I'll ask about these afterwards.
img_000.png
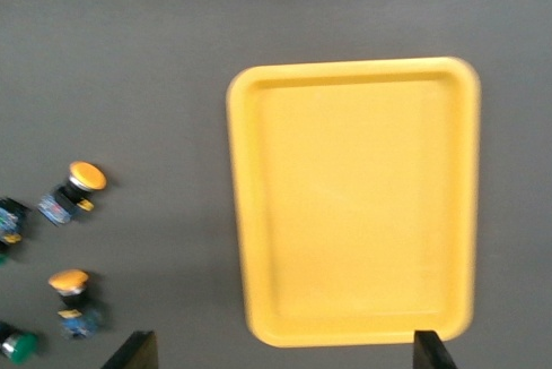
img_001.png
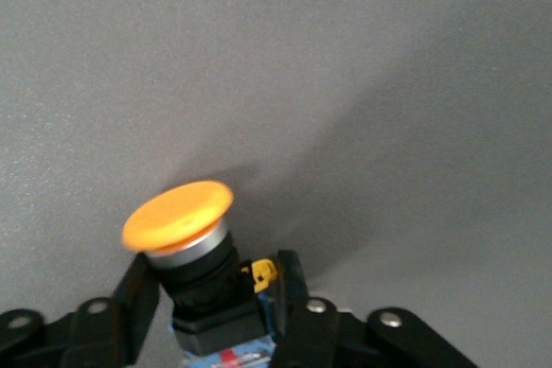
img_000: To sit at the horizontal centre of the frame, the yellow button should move right.
